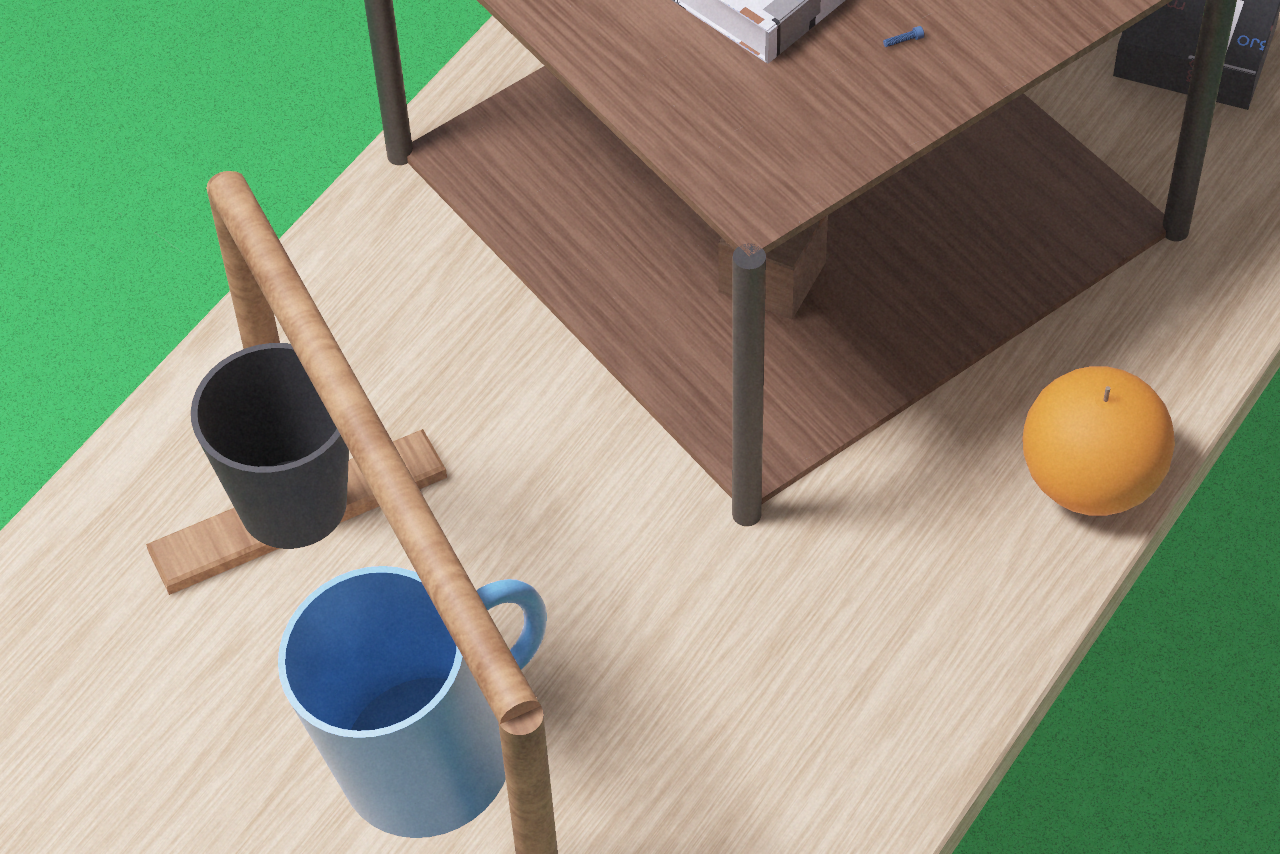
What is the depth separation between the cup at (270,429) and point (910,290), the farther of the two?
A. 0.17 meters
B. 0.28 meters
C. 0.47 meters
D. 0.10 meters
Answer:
B
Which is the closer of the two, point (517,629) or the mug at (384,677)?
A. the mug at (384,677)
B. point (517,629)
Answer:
A
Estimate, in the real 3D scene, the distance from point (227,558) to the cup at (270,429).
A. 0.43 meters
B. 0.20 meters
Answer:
B
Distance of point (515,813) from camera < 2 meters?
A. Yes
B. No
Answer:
A
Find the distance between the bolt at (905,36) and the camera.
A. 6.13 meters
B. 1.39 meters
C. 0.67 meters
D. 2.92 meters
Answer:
B
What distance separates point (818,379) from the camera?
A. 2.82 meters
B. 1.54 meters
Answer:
B
